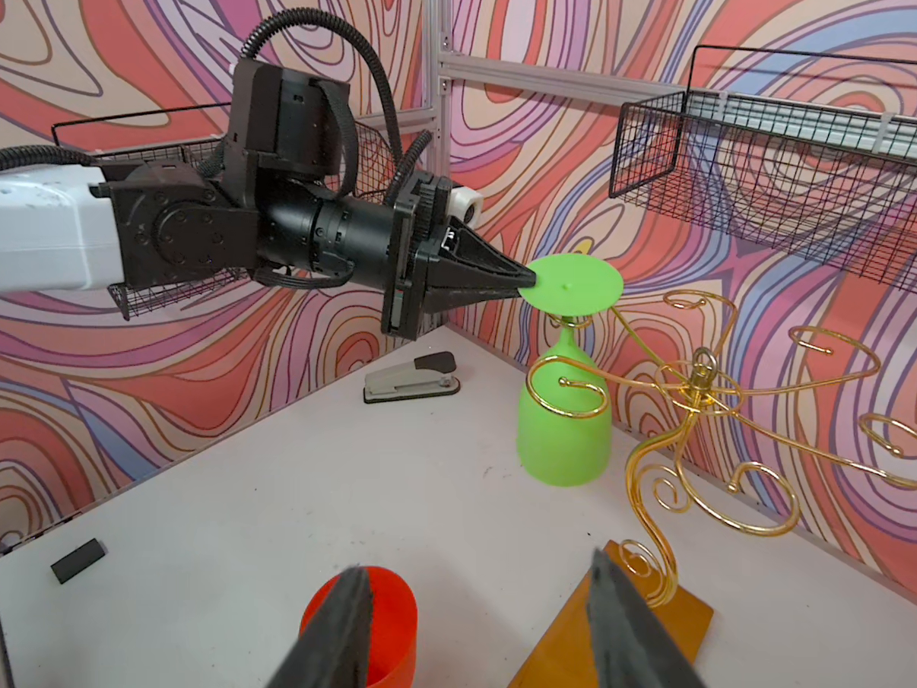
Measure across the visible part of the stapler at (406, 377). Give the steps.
Actual size ≈ 14.1 cm
Edges: (364, 382), (452, 372)
Size in pixels = √((452 − 364)² + (382 − 372)²) = 89 px
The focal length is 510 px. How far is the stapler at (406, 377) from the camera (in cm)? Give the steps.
Depth = focal length × actual size ÷ size in pixels = 510 × 14.1 ÷ 89 = 80.8 cm
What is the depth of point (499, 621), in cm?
53.3
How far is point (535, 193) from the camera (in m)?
0.828
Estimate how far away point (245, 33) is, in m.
0.642
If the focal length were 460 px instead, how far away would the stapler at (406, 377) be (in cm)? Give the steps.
Depth = focal length × actual size ÷ size in pixels = 460 × 14.1 ÷ 89 = 72.9 cm
